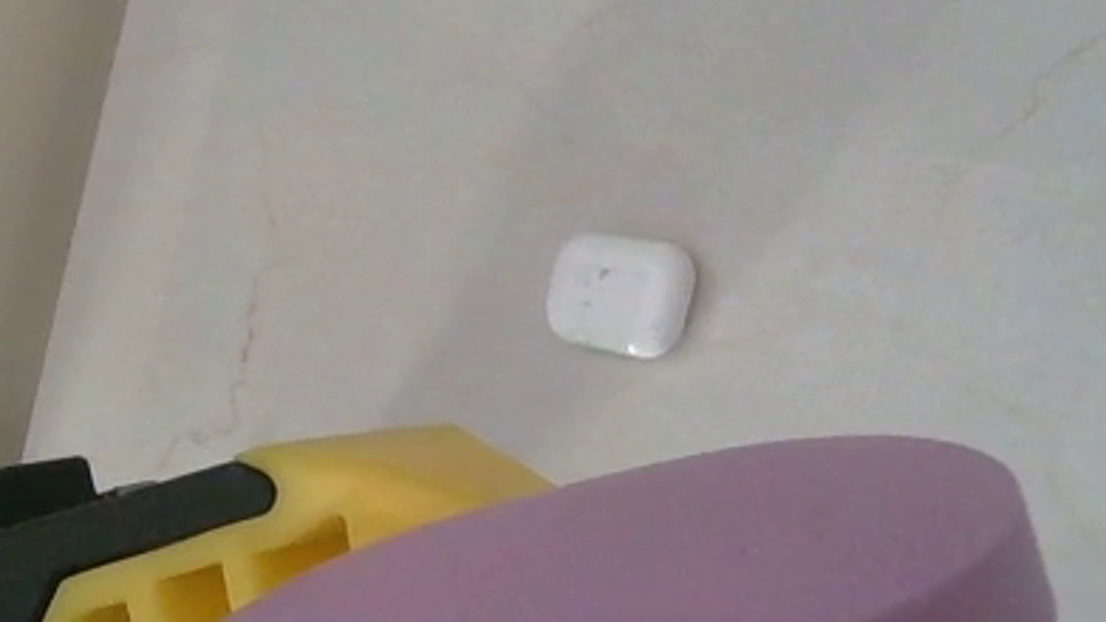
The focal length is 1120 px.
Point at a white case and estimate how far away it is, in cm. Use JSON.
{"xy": [620, 292], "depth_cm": 42.3}
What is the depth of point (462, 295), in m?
0.499
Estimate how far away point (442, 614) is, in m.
0.078
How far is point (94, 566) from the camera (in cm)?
11.2
